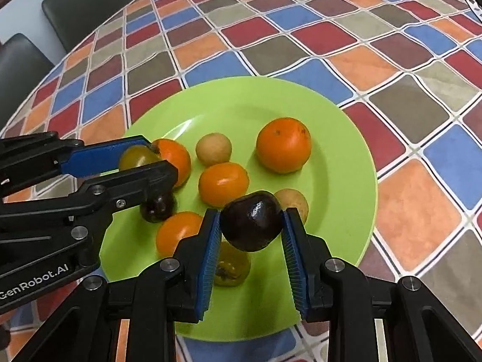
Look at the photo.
### Nudge the tangerine located at (173, 152) a little leftward in the picture: are the orange located at (284, 142) and the tangerine located at (173, 152) then further apart or closer together?
further apart

### If the orange located at (284, 142) were moved to the other side of the tangerine located at (173, 152), which way would it travel in the picture, left or right?
left

